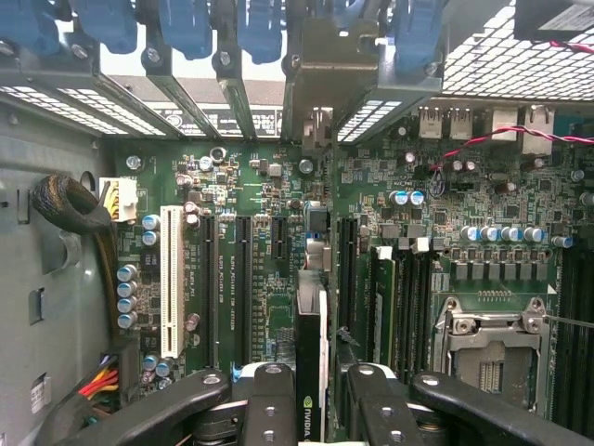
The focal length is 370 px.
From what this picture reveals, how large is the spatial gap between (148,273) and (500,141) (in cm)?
21.2

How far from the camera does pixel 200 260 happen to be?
214 millimetres

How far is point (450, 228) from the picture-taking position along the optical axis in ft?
0.73

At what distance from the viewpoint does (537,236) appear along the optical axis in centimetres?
22.2

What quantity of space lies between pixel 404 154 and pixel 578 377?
0.18 metres

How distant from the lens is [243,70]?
107mm

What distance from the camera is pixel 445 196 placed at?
0.730ft

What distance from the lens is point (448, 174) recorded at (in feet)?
0.72

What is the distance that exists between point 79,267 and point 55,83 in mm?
107

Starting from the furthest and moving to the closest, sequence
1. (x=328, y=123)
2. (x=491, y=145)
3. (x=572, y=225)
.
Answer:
(x=572, y=225) > (x=491, y=145) > (x=328, y=123)

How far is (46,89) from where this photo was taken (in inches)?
4.63

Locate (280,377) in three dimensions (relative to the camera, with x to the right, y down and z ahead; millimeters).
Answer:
(-4, 42, 102)

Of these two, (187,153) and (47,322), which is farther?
(187,153)

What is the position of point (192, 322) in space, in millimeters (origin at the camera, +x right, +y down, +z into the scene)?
(-61, 56, 214)

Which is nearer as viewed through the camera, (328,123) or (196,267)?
(328,123)

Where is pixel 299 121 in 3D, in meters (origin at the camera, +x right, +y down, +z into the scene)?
(0.001, -0.046, 0.157)

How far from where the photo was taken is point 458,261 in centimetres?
22.4

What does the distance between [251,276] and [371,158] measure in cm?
10.1

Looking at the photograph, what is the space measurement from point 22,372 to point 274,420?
12.7cm

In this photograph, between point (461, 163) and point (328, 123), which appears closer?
point (328, 123)

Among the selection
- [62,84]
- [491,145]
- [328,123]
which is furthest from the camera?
[491,145]

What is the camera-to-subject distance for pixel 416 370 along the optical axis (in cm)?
22.5
